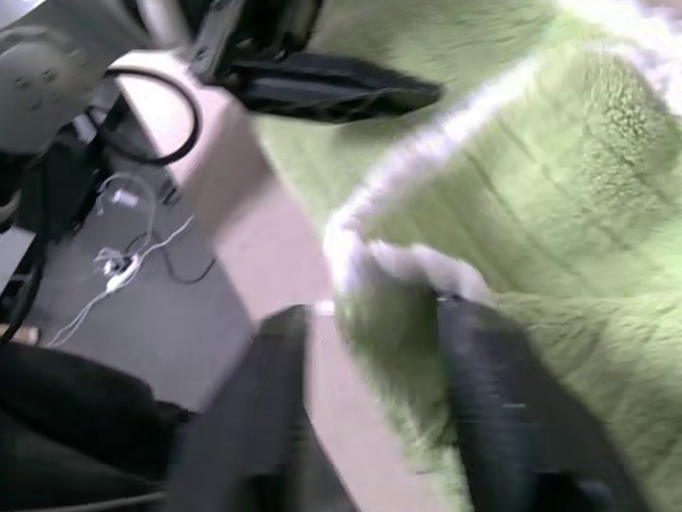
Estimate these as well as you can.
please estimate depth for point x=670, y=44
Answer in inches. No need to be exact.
The camera is 5 inches from point x=670, y=44.
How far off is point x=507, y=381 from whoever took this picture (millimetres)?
I'd say 68 millimetres.
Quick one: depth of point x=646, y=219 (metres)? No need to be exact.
0.12 metres from the camera.
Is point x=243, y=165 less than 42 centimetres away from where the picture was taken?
Yes
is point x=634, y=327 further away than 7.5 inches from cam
No
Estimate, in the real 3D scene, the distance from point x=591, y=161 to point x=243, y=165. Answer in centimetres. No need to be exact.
Roughly 18 centimetres.
